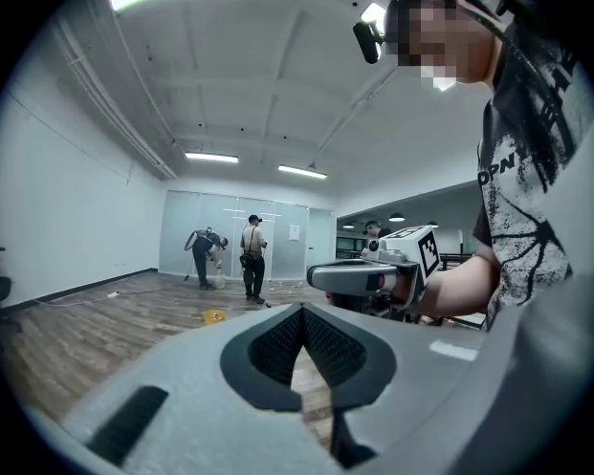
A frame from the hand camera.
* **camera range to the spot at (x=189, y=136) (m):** 2.59
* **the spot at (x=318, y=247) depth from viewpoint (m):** 4.93
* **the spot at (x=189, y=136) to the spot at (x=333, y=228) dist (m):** 5.04
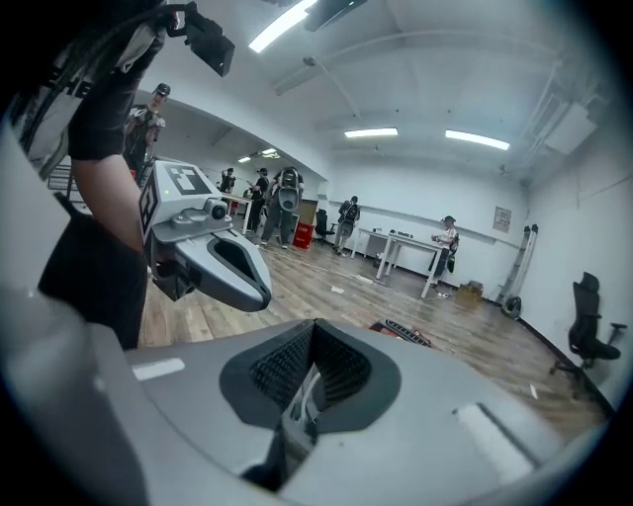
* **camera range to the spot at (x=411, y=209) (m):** 3.60
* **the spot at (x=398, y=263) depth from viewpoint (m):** 3.75
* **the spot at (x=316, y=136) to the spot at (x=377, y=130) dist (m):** 1.61
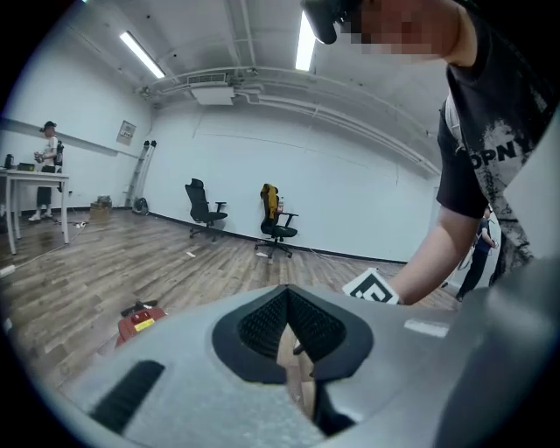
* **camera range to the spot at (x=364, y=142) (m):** 2.56
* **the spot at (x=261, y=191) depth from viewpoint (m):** 2.37
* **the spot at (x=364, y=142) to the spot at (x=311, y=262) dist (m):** 2.94
